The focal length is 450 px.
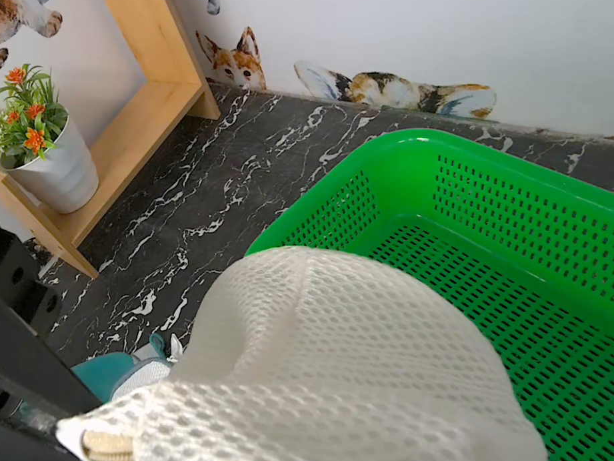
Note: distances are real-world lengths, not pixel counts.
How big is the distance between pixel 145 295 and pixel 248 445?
1.888ft

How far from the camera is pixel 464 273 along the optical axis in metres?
0.539

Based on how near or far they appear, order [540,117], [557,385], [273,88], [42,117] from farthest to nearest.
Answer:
[273,88] > [540,117] > [42,117] > [557,385]

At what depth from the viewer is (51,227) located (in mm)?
566

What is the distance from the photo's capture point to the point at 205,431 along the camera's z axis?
3.55 inches

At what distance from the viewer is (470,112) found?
700mm

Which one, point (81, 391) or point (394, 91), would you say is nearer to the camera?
point (81, 391)

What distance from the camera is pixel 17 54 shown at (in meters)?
0.625

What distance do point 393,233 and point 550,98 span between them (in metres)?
0.231

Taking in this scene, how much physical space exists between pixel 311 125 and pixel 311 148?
0.051 m

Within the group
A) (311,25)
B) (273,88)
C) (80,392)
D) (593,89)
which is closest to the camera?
(80,392)

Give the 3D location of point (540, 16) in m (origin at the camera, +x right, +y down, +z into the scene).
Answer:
(0.228, -0.208, 0.572)

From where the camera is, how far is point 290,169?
69.8 centimetres

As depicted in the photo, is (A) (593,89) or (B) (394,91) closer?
(A) (593,89)

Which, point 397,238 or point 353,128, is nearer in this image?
point 397,238

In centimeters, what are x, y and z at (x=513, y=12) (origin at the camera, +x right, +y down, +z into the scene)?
(20.7, -21.8, 58.0)

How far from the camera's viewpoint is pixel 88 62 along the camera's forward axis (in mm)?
730

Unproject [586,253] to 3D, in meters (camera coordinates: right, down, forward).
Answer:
(0.226, 0.020, 0.475)

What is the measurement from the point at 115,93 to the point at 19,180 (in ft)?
0.940

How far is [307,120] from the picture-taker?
75.5 cm

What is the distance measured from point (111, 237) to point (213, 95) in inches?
13.27

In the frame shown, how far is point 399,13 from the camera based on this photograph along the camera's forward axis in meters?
0.636

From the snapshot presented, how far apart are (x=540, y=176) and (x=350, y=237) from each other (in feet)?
0.609
